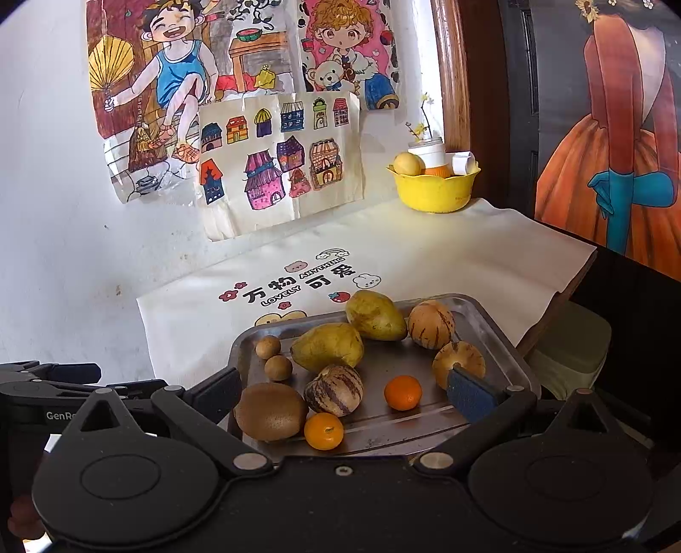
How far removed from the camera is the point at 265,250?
0.60 meters

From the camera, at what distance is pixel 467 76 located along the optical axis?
56.5 cm

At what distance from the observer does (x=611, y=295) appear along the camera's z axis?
660mm

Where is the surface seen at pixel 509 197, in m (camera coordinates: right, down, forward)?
(0.501, -0.292, 0.842)

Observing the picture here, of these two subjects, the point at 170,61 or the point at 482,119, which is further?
the point at 482,119

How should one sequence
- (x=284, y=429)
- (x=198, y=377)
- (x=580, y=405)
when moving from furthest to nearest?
(x=198, y=377) > (x=284, y=429) > (x=580, y=405)

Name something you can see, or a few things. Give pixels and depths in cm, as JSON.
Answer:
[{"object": "tray", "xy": [490, 323], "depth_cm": 33.3}]

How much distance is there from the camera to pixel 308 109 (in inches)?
21.54

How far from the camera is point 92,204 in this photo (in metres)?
0.39

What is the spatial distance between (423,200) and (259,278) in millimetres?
370

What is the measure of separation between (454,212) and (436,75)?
354 mm

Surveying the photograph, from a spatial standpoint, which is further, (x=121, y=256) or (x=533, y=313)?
(x=121, y=256)

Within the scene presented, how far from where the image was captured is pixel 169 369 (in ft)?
1.15

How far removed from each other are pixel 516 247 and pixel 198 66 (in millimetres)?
641

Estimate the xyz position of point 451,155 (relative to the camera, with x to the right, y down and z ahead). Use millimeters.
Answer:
(244, -312, 645)

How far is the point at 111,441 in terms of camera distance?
0.169 ft

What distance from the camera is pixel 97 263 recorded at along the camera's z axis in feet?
1.43

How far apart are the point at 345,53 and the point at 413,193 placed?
13.55 inches
